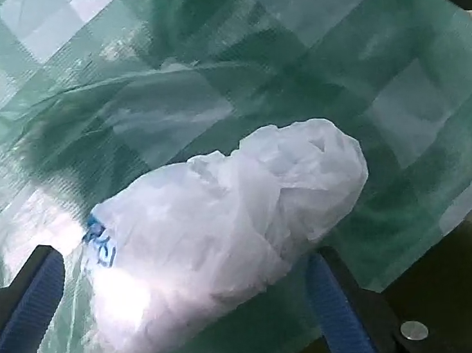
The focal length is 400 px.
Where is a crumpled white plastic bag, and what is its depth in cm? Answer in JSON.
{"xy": [224, 227], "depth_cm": 10.8}
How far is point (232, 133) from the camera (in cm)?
13.8
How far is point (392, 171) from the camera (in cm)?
14.0
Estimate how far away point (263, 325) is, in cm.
14.8
